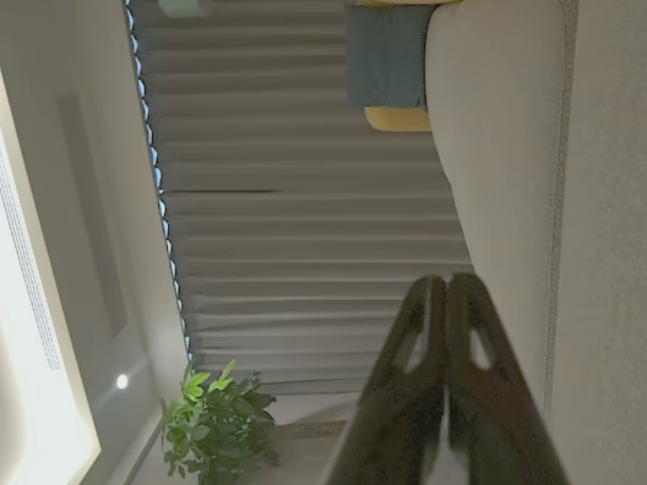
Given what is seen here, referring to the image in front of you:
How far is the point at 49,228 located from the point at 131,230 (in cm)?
69.8

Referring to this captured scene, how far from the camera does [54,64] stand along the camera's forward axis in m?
3.656

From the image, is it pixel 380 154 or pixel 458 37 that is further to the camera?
pixel 380 154

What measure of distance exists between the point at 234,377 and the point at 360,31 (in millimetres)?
2298

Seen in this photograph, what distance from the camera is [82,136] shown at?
396.5 centimetres

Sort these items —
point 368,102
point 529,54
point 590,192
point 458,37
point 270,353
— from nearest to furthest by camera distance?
1. point 590,192
2. point 529,54
3. point 458,37
4. point 368,102
5. point 270,353

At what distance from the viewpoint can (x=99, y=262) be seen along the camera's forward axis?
4167mm

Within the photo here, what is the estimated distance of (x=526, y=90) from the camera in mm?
645

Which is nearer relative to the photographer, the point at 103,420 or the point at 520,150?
the point at 520,150

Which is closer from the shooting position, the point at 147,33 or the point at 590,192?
the point at 590,192

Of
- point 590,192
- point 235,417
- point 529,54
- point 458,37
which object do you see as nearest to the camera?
point 590,192

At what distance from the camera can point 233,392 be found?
376.6cm

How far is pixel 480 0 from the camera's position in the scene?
104.6 centimetres

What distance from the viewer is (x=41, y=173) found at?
11.670 feet

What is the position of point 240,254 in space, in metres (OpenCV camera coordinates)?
(-0.542, 0.080, 4.291)

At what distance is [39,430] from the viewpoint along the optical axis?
366.9 cm

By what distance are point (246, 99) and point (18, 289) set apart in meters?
1.641

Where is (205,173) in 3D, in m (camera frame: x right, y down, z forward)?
(-0.739, -0.446, 4.115)

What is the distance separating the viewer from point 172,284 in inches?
173.46

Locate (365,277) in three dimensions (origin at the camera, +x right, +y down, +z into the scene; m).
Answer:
(0.299, 0.244, 4.238)

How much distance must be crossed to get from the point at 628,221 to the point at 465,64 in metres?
0.981

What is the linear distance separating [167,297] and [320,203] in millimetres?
1264

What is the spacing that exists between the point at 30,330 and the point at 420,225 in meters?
2.339
